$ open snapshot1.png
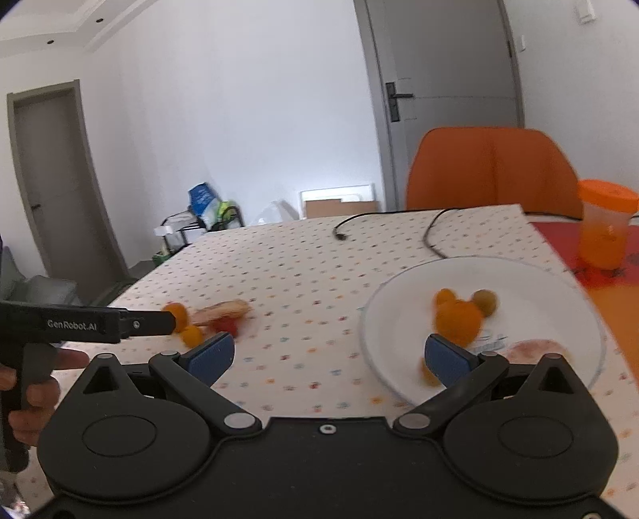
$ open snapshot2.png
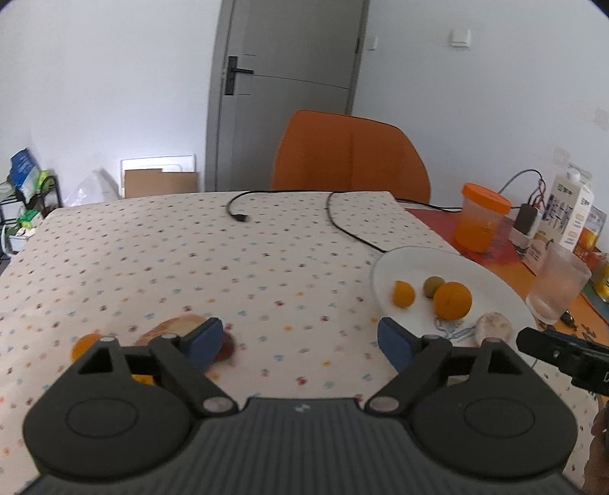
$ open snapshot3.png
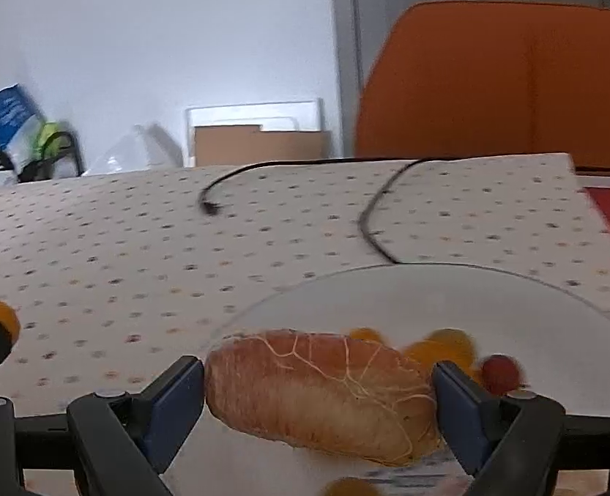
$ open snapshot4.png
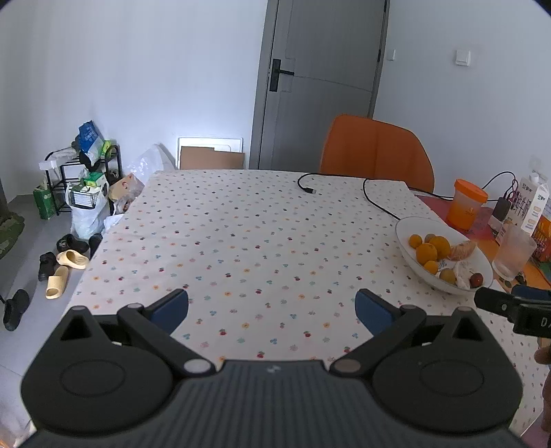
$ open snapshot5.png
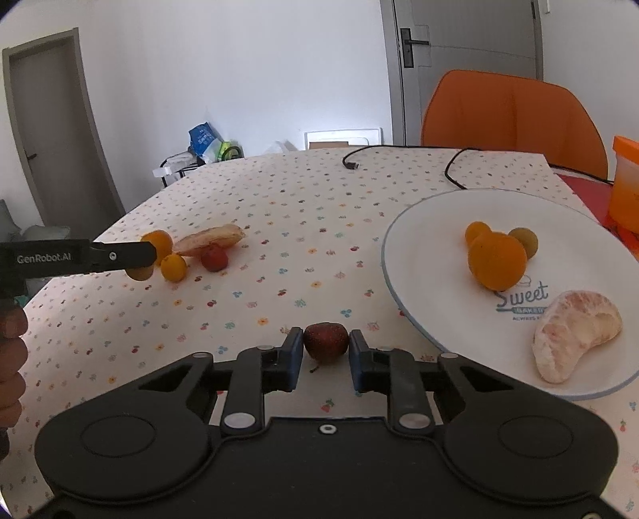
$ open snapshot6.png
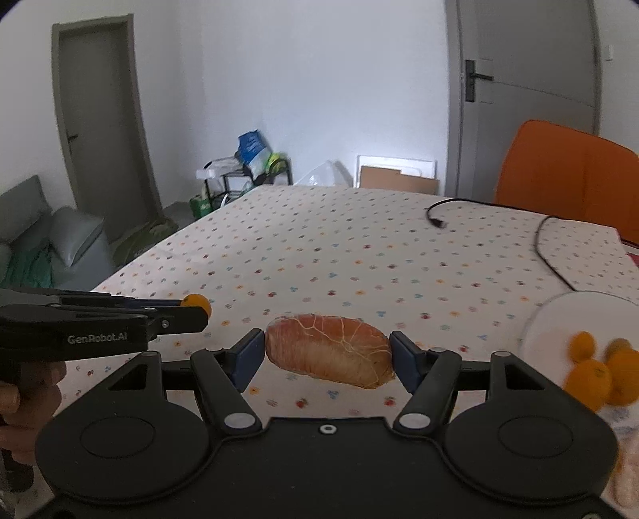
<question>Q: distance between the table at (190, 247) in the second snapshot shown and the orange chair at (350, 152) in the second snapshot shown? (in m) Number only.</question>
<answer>0.58</answer>
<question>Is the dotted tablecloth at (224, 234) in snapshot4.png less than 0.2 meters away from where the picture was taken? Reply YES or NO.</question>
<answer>NO</answer>
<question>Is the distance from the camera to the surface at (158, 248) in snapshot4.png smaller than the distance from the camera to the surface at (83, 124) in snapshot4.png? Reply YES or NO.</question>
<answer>YES</answer>
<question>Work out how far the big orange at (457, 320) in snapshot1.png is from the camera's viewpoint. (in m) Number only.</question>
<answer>0.22</answer>
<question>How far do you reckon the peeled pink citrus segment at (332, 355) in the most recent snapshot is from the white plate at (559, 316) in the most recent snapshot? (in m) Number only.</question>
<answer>0.19</answer>
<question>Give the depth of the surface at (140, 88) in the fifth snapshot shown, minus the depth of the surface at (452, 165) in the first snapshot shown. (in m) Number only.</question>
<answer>1.03</answer>
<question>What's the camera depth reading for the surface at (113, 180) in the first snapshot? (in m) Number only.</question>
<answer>2.15</answer>
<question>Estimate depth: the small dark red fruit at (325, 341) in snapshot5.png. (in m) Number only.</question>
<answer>0.13</answer>
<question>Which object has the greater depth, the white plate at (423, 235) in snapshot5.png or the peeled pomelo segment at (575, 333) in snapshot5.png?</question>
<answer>white plate</answer>
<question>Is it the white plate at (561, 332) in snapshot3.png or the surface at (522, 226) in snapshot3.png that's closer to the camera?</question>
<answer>white plate at (561, 332) in snapshot3.png</answer>
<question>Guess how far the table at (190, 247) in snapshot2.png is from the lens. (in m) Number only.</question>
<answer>0.33</answer>
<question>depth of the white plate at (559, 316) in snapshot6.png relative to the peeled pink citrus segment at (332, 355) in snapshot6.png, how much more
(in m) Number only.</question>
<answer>0.05</answer>
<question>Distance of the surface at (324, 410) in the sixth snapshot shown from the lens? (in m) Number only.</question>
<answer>0.17</answer>
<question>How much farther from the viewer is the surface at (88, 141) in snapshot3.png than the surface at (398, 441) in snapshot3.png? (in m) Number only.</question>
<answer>1.80</answer>
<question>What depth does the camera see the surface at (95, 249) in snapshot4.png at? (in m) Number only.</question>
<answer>1.33</answer>
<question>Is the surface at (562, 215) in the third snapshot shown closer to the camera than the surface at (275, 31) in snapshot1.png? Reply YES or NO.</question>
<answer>YES</answer>
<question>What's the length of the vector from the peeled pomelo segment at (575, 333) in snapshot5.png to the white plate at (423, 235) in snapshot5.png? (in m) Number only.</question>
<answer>0.13</answer>
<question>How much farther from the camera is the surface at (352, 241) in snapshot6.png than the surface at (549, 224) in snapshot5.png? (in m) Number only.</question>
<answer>0.15</answer>
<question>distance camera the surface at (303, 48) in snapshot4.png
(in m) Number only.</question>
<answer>1.40</answer>
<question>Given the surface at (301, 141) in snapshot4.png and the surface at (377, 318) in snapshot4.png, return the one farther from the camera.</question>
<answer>surface at (301, 141) in snapshot4.png</answer>
